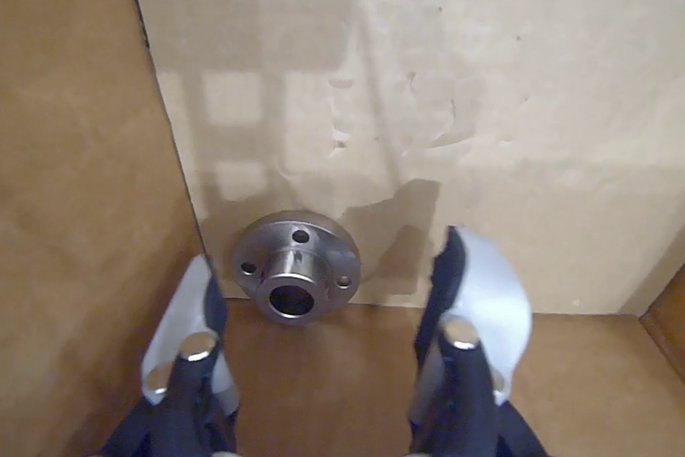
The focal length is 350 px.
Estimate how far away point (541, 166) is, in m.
0.128
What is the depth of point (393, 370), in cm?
15.7
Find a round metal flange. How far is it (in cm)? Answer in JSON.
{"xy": [296, 275], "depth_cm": 14.4}
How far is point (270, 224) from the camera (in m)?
0.144
